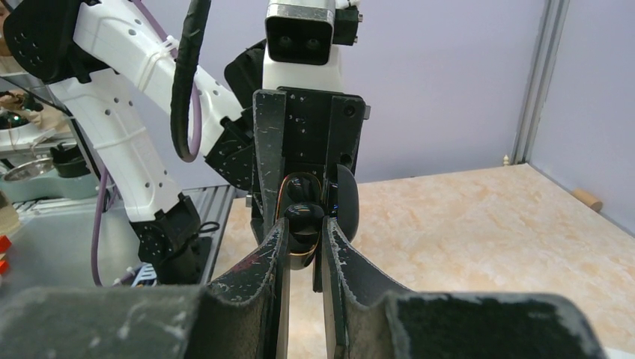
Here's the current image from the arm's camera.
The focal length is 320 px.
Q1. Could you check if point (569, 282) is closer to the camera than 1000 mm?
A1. yes

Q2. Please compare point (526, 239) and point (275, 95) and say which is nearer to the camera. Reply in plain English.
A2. That would be point (275, 95).

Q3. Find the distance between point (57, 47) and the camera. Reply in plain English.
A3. Close to 322 mm.

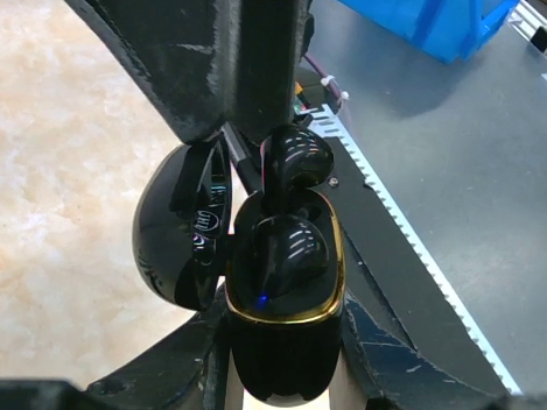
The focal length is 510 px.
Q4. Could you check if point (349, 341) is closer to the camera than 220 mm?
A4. yes

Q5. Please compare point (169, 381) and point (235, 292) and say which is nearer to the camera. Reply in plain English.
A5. That would be point (169, 381).

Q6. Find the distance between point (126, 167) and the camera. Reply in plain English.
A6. Close to 455 mm.

